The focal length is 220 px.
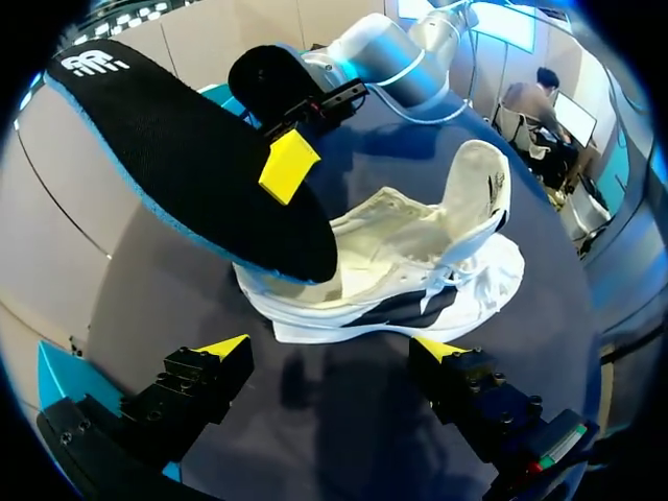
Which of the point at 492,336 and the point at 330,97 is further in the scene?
the point at 492,336

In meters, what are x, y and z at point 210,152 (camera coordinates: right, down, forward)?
(-0.055, -0.046, 0.080)

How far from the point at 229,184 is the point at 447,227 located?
149 mm

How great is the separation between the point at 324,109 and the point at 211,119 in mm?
99

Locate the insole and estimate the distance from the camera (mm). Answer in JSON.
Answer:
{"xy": [177, 157], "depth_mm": 66}

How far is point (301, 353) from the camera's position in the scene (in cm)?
20.6

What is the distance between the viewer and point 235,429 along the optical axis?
0.161 meters

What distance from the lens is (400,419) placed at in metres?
0.160

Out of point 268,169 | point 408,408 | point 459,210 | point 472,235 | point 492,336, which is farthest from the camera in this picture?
point 492,336

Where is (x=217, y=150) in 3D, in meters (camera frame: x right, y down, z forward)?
(-0.053, -0.049, 0.085)

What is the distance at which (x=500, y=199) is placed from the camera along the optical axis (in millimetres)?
77

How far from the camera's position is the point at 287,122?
15.4 centimetres

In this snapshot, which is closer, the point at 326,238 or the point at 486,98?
the point at 326,238

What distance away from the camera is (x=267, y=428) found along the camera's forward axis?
16.3cm

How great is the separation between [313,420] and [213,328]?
0.502 feet

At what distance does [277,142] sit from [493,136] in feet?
2.038

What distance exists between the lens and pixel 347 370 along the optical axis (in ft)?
0.633

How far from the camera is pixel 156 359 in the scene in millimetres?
202
